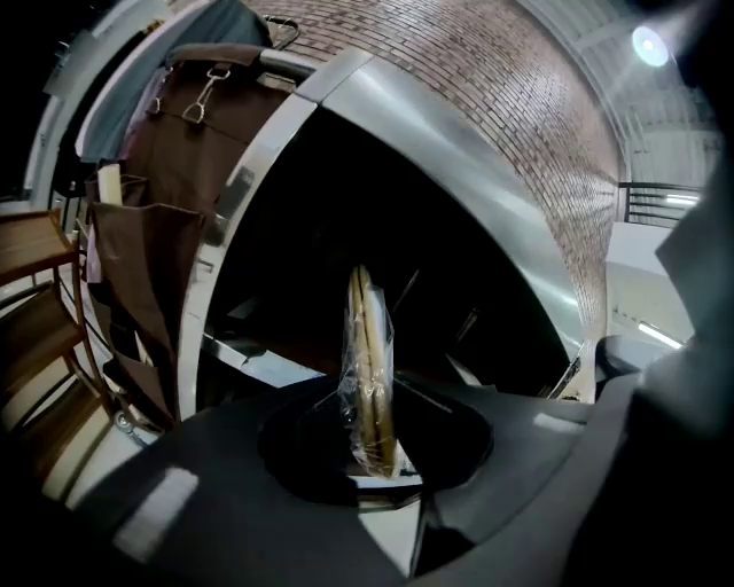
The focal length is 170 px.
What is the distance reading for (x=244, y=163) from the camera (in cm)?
10.2

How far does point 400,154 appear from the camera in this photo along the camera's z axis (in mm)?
114

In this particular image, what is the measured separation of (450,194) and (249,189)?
0.533 ft

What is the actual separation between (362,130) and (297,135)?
0.165ft

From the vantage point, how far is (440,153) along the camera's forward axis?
117 millimetres

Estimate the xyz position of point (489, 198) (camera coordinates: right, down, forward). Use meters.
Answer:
(0.113, -0.084, 0.130)

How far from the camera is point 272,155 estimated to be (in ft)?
0.337

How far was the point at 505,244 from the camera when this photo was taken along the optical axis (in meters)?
0.149

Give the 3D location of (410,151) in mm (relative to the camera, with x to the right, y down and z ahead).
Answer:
(33, -108, 113)

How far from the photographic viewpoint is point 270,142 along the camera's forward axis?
9.9 cm

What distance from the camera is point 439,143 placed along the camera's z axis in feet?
0.378

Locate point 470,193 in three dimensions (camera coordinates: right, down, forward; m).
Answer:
(0.091, -0.085, 0.128)

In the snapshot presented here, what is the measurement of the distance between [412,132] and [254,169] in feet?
0.419

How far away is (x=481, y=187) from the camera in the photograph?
0.126 meters

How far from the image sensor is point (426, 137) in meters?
0.111
